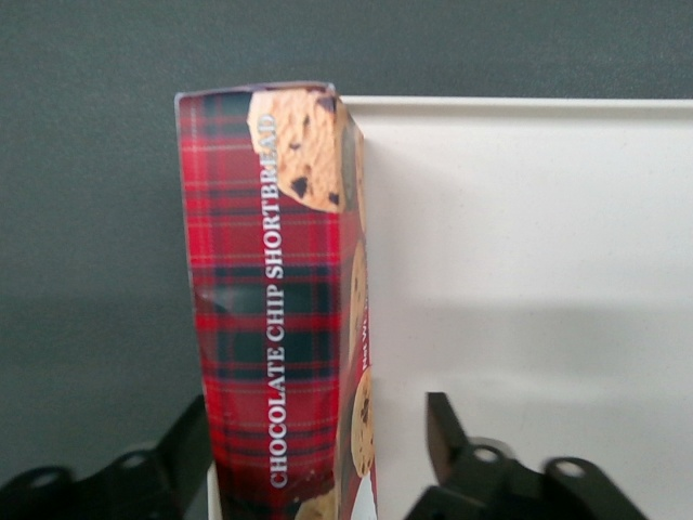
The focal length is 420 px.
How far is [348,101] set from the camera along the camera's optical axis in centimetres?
18.2

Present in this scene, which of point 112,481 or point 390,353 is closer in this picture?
point 112,481

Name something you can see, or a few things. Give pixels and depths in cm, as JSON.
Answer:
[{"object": "red cookie box", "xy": [285, 302], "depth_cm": 10.4}]

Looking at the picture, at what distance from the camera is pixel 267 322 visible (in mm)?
105

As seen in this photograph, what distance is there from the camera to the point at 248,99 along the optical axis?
0.319 feet

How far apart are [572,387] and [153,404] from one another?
7.85 inches

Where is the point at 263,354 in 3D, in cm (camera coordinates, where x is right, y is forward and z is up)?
(-2.2, 10.6, -2.2)

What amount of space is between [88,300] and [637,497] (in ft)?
0.909

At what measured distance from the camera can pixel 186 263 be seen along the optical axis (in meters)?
0.195

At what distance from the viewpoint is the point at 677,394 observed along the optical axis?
0.192m

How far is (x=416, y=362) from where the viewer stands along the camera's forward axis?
195 millimetres

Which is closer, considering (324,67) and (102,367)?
(324,67)

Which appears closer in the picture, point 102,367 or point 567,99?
point 567,99

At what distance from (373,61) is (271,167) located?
107 mm

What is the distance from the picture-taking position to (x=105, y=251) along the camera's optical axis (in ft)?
0.641

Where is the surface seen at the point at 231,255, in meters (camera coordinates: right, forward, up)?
(-0.029, 0.103, 0.003)

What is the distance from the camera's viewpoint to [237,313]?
0.105 metres

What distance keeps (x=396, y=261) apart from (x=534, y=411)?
9.6cm
